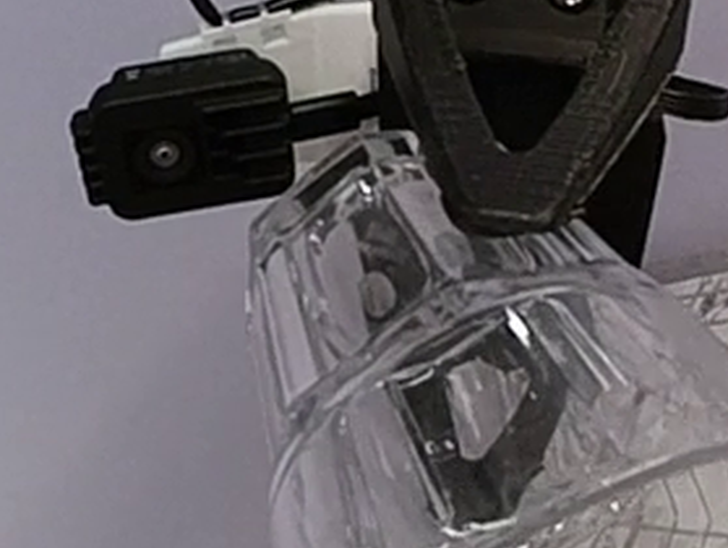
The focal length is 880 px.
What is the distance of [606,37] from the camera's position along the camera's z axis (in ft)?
0.550

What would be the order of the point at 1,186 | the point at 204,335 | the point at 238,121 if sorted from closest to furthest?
the point at 238,121 < the point at 1,186 < the point at 204,335

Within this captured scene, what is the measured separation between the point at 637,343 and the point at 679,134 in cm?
72.4

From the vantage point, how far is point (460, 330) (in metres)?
0.119

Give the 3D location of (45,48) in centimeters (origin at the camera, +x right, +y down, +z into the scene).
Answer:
(-26.2, -18.8, 68.1)

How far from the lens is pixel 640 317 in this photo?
0.116m

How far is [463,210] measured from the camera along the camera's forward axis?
13.5 cm

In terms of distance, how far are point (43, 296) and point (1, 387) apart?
0.079m

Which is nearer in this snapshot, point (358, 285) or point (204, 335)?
point (358, 285)

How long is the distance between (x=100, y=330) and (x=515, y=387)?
607mm

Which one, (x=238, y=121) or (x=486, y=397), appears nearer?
(x=486, y=397)

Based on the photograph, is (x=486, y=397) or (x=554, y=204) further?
(x=554, y=204)

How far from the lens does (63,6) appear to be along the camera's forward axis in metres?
0.699

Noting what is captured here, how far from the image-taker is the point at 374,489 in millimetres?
108

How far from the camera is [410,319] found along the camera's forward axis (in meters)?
0.124

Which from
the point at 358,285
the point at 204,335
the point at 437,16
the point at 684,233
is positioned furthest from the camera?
the point at 684,233

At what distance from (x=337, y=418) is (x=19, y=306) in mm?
575

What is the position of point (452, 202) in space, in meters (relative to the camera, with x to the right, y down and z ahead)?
(0.014, -0.011, 0.137)

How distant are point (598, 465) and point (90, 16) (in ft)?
2.338

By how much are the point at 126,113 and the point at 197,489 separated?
54.6 centimetres

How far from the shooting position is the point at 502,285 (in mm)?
124

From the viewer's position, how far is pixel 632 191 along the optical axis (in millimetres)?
206

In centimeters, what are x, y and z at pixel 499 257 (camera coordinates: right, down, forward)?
(2.0, -0.2, 12.9)
